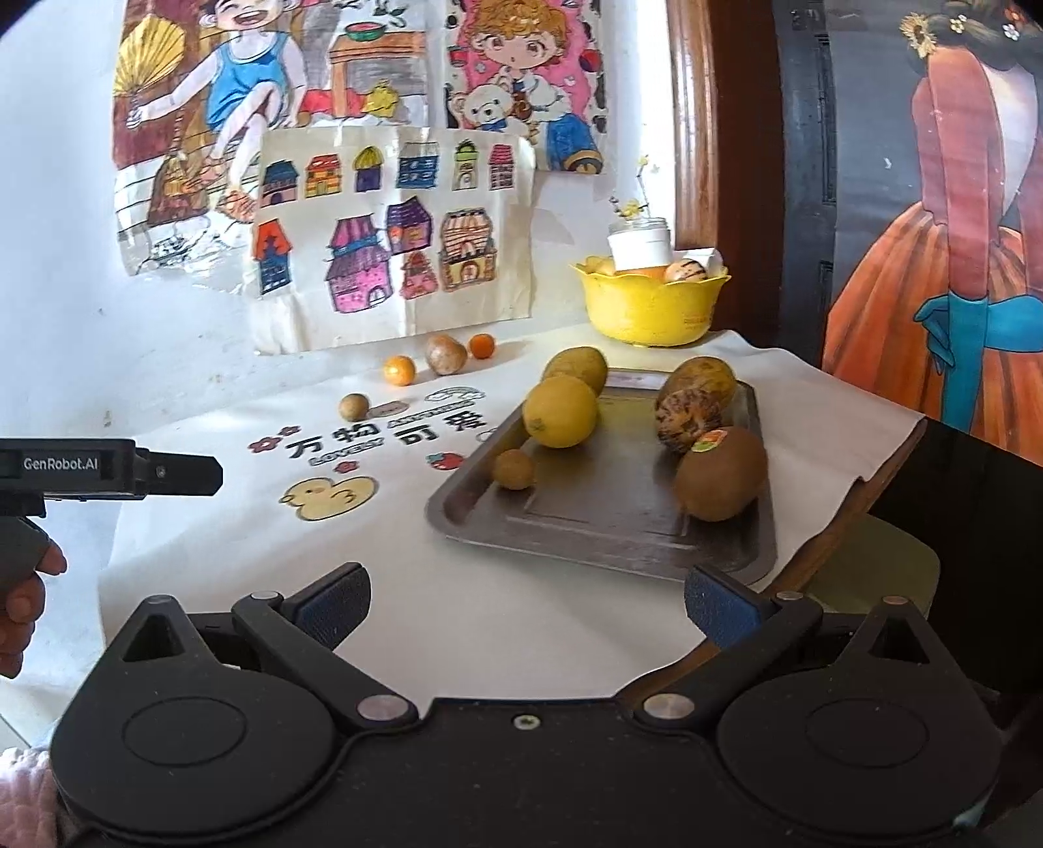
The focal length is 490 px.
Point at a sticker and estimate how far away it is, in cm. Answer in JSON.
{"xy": [320, 499], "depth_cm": 32.7}
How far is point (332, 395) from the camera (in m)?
0.504
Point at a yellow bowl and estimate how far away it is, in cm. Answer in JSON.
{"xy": [628, 307], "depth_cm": 57.3}
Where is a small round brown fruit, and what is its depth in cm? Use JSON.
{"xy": [512, 469], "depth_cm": 32.6}
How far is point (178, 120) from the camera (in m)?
0.322
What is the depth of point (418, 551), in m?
0.276
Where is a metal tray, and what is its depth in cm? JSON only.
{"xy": [603, 505], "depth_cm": 31.3}
